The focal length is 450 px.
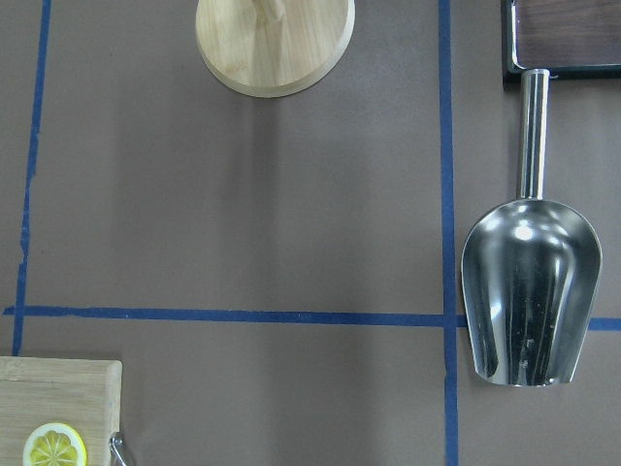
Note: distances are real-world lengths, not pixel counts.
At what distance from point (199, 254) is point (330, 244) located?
12.1 centimetres

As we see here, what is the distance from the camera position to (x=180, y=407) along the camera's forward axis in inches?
15.74

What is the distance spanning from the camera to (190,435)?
39.6 cm

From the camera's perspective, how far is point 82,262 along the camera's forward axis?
16.92 inches

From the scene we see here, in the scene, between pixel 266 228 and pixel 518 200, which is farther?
pixel 266 228

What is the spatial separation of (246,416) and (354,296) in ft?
0.459

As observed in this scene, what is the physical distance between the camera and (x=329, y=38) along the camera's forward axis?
405 mm

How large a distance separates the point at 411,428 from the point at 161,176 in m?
0.317

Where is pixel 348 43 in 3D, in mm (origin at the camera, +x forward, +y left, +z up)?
(413, -34, 174)

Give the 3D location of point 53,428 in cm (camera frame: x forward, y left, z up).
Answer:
(39.0, 22.5, -17.2)

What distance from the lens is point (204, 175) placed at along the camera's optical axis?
0.421m

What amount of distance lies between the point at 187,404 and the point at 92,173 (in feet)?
0.782

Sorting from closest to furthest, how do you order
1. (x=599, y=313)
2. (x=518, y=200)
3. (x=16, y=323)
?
(x=518, y=200), (x=599, y=313), (x=16, y=323)

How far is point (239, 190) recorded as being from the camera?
0.414 meters

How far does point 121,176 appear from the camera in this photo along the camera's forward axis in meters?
0.434

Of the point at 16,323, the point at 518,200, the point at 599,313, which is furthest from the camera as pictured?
the point at 16,323

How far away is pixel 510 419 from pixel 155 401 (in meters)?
0.303

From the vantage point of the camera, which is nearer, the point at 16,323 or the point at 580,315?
the point at 580,315

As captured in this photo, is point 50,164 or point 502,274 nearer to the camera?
point 502,274

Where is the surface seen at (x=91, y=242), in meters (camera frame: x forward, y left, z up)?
(0.431, 0.211, -0.010)

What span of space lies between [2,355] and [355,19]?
1.511ft

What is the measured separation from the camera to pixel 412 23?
0.406 metres

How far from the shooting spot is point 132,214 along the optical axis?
1.402 ft
